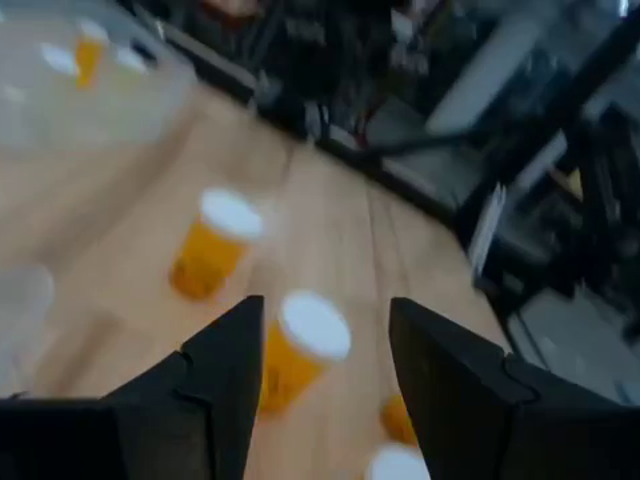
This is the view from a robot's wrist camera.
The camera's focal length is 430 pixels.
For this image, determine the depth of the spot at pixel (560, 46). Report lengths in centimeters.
About 399.7 cm.
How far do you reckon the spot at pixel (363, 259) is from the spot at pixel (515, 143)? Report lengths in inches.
About 16.6 in.
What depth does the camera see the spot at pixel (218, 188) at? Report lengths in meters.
About 0.446 m.
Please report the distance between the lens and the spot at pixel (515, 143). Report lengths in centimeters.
About 76.4 cm.
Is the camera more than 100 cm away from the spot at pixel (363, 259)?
No.
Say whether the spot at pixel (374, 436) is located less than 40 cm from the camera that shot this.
Yes.
